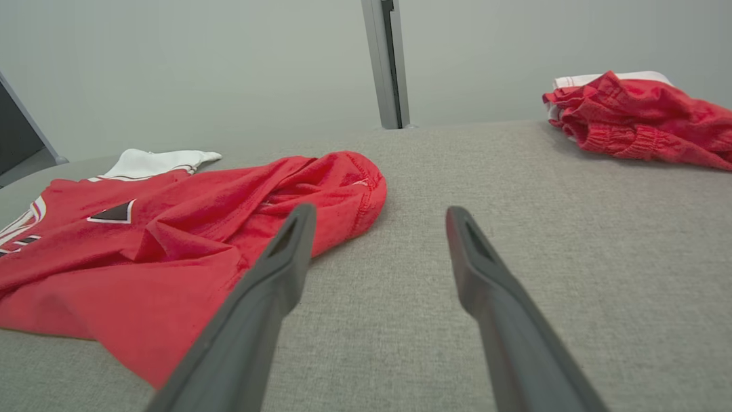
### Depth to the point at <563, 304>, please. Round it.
7 in

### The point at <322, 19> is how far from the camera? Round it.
24 in

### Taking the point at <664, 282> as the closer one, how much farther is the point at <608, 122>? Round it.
3 in

